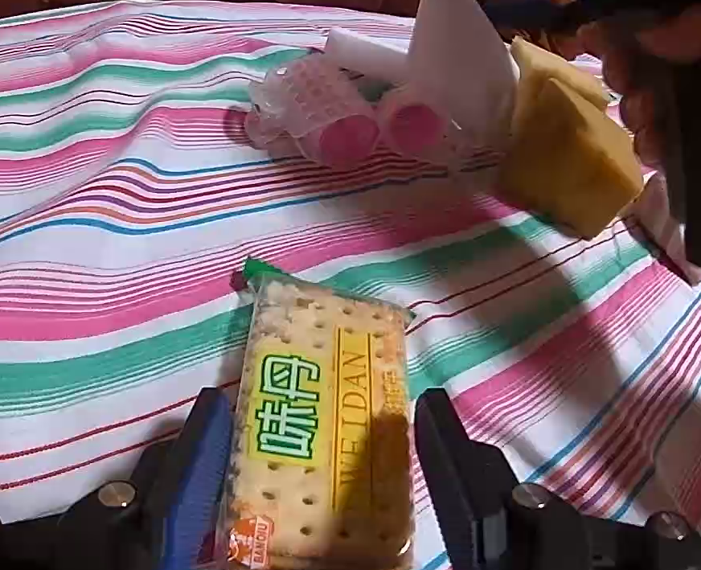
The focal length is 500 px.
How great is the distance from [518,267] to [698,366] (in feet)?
0.399

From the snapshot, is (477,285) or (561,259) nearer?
(477,285)

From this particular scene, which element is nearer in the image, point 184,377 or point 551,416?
point 184,377

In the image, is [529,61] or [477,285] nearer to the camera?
[477,285]

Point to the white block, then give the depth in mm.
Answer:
[461,54], 221 mm

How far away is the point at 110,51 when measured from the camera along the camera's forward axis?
24.5 cm

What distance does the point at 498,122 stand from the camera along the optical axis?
0.259 m

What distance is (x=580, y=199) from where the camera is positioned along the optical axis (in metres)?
0.251

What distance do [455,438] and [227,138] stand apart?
184 millimetres

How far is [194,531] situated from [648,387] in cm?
20.3

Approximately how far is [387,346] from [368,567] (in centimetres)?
6.1

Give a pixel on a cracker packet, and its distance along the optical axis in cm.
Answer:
(325,432), 11.3 cm

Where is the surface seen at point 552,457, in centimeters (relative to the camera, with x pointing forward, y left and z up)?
(15.6, -7.2, -6.1)

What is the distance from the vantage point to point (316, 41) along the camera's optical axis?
33.8 centimetres

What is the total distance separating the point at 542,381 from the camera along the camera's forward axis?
18.0 centimetres

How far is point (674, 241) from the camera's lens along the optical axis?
0.897 feet

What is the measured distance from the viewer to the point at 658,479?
15.9 cm

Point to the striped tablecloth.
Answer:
[92, 223]

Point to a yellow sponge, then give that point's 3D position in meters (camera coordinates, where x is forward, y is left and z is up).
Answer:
(566,158), at (0.240, -0.116, 0.066)

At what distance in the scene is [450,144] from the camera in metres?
0.250

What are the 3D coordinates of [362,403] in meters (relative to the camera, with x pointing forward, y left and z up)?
(0.122, -0.003, -0.030)
